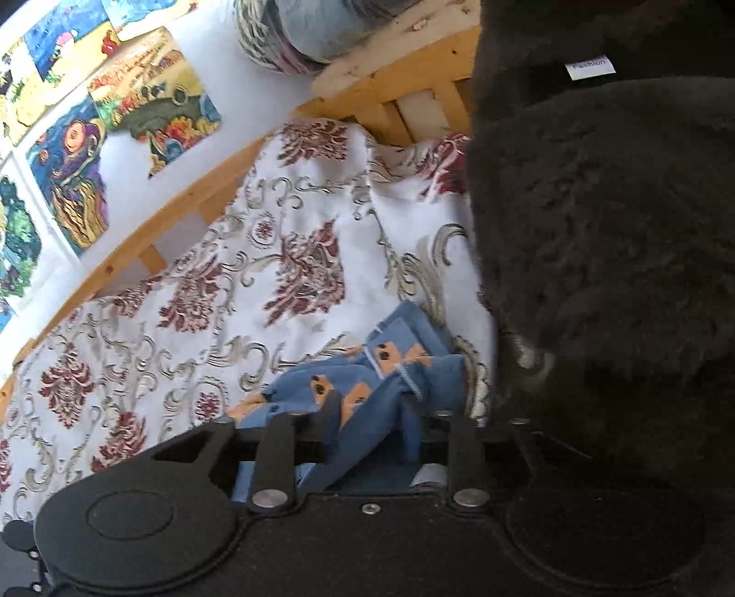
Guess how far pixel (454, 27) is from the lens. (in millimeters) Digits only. 278
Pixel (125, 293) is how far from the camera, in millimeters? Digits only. 675
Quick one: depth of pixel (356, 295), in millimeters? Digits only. 322
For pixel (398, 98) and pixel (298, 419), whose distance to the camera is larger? pixel (398, 98)
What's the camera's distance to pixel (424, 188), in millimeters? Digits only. 249
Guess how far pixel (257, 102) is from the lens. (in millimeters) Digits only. 733
